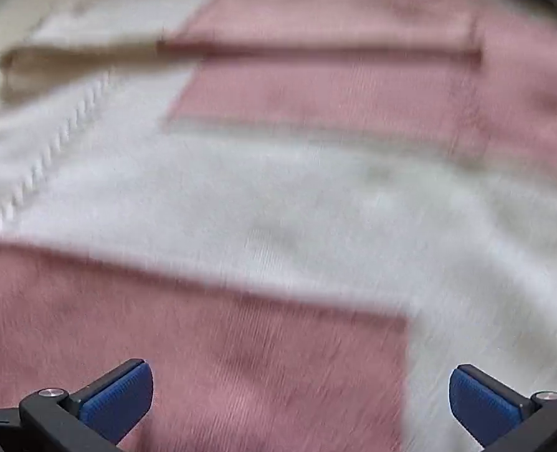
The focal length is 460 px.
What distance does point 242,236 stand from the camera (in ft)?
0.658

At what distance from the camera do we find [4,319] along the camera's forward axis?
0.567ft

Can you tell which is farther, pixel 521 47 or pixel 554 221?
pixel 521 47

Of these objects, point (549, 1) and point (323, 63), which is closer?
point (323, 63)

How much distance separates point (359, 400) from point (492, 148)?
0.163 m

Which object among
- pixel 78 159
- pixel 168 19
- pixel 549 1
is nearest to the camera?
pixel 78 159

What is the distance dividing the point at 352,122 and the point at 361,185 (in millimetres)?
49

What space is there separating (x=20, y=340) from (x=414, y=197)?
188 millimetres

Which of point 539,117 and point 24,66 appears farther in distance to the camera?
point 24,66

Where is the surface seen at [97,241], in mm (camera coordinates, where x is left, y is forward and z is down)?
(82, 198, 6)

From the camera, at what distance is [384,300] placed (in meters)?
0.179

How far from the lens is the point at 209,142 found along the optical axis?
24.2 cm

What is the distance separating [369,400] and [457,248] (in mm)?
82

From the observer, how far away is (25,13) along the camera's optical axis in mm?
406

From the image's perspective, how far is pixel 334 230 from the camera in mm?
202

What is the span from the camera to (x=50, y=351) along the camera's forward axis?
0.542ft

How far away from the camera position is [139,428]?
0.147 m

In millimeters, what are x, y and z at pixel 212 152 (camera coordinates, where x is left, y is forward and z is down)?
(34, 237, -38)

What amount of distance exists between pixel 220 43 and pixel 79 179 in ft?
0.464

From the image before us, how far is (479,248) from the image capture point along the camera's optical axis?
195 mm

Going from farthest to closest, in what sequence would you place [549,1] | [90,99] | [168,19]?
[549,1]
[168,19]
[90,99]

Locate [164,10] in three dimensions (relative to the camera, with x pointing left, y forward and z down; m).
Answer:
(0.098, 0.357, -0.184)
